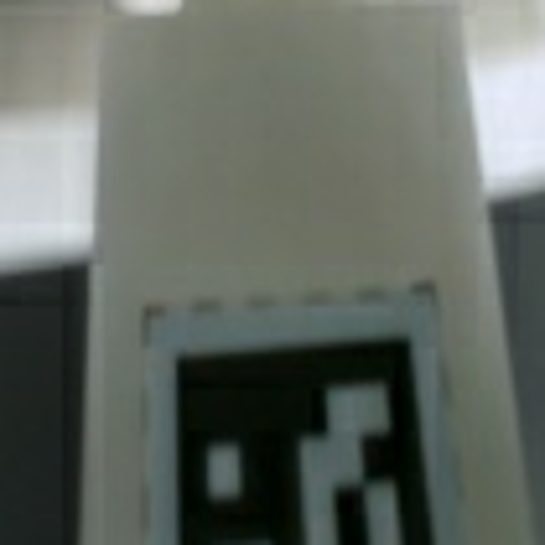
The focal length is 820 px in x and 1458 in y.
**Question:** Range to the point at x=542, y=454?
**Answer:** 25.7 cm, roughly.

**Question:** distance between the point at x=23, y=199 and the point at x=59, y=210?
**Answer:** 0.7 cm or so.

**Question:** distance camera the point at x=80, y=111
**Answer:** 16.0 cm.

**Question:** Estimate how far from the lens the point at x=480, y=137 is.
**Answer:** The point at x=480, y=137 sits about 17.2 cm away.

